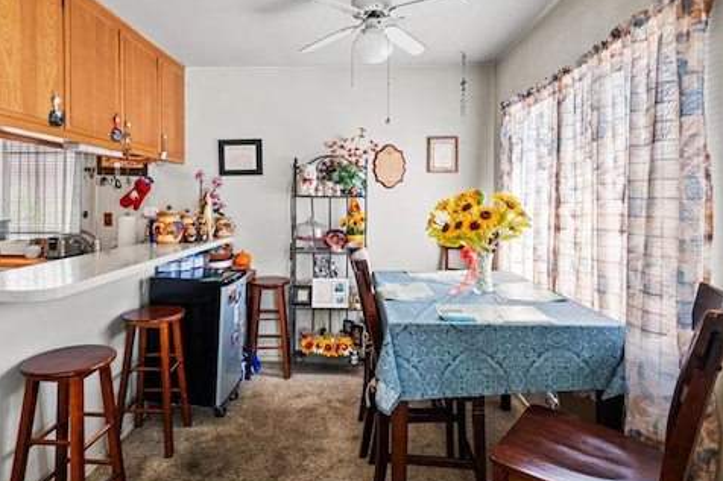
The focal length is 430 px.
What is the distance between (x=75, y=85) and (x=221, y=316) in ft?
5.10

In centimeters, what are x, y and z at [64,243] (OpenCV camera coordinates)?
(-242, 2, 335)

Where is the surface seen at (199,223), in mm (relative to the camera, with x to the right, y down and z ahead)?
(-1296, -139, 3336)

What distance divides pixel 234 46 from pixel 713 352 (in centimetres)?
322

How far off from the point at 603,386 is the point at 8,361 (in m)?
2.34

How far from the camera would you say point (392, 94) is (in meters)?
3.67

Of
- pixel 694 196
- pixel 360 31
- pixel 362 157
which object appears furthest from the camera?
pixel 362 157

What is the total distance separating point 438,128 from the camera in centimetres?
369

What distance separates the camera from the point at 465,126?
3.70m

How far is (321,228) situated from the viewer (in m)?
3.67

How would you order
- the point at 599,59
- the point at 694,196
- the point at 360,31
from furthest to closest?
the point at 360,31 → the point at 599,59 → the point at 694,196

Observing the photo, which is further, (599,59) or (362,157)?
(362,157)

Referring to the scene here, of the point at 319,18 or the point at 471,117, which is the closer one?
the point at 319,18

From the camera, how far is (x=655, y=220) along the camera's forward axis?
1560mm

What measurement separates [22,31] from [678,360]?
2944 millimetres

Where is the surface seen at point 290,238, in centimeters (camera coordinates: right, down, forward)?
(-63, -2, 372)

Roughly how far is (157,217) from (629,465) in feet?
10.00

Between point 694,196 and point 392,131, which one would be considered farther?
point 392,131

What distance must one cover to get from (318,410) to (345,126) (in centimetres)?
226

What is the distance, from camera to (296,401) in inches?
117

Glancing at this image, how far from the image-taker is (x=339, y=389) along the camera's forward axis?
3195 millimetres

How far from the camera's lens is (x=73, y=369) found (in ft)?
5.29

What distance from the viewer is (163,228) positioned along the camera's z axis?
3.08 metres
